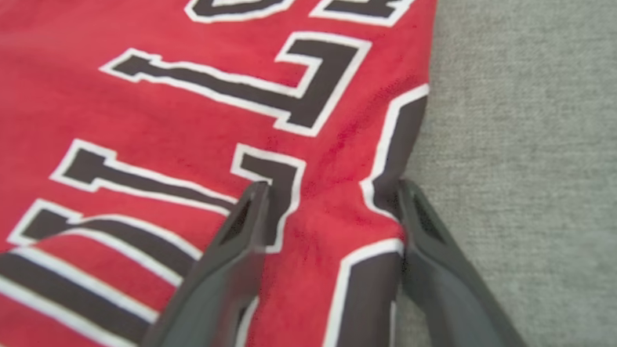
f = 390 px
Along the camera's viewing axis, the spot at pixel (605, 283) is 7.9 centimeters out.
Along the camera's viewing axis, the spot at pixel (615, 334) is 7.4 centimeters out.
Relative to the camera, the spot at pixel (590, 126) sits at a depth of 9.5 centimeters.
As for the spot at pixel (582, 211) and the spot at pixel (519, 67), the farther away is the spot at pixel (519, 67).
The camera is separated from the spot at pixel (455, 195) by 9.5 centimeters.
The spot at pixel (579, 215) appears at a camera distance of 8.6 centimeters.
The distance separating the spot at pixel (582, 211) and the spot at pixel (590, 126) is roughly 2.4 centimeters.
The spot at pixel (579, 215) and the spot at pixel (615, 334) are 2.5 centimeters apart.
